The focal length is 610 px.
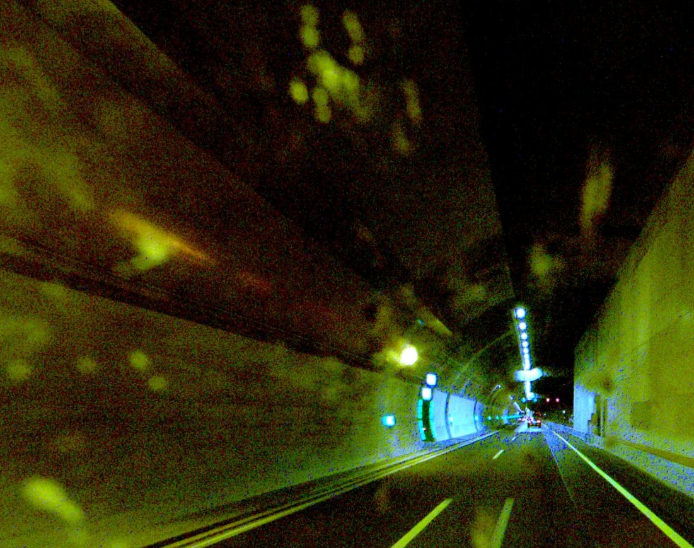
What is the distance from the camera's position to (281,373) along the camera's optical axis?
46.9 ft

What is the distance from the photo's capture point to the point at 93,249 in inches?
344

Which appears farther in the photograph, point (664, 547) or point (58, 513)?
point (58, 513)

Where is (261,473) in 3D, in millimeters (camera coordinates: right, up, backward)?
(-1650, -3907, -12740)

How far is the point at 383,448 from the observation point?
21459mm

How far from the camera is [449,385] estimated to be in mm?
39175

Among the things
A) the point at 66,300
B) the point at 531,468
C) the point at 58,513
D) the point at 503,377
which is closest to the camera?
the point at 58,513

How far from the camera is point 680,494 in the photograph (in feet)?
32.2

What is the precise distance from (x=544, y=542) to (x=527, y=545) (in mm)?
226

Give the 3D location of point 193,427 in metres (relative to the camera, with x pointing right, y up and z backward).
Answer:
(-2.41, -2.54, -11.02)

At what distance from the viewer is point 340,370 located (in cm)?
1784

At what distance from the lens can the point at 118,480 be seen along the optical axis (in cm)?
896

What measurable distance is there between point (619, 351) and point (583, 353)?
2190 cm

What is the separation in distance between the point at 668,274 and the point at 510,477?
7.49 meters

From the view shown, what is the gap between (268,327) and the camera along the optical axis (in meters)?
13.3

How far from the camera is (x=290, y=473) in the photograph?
1389 centimetres

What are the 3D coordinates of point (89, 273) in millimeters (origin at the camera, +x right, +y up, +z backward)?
(-2901, -96, -8781)

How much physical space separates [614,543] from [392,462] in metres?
14.1

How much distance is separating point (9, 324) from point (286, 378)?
7239 millimetres

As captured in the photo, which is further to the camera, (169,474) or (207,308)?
(207,308)

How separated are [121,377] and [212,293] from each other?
219 cm

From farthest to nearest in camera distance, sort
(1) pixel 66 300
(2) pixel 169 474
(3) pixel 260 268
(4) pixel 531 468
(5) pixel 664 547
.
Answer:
(4) pixel 531 468
(3) pixel 260 268
(2) pixel 169 474
(1) pixel 66 300
(5) pixel 664 547
